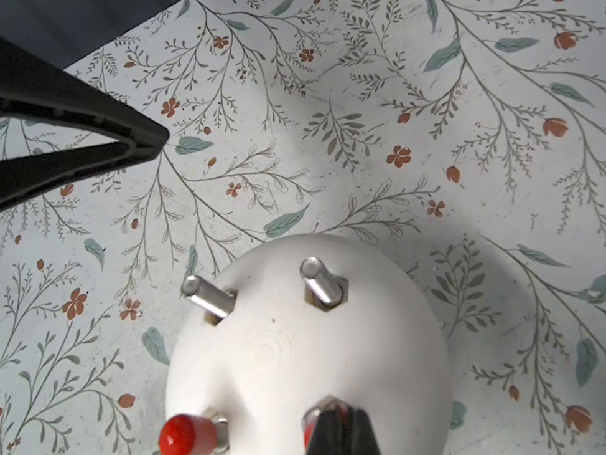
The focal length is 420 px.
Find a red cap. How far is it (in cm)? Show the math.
Pixel: (188, 432)
Edges: (159, 437), (217, 437)
Span in the image = 217 - 159 = 58 px
Real span: about 1.5 cm
Distance from the camera = focal length * real span / span in the image = 420 * 1.5 / 58 = 10.9 cm
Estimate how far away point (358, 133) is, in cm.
31.0
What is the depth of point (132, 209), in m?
0.32
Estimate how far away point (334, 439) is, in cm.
8.3
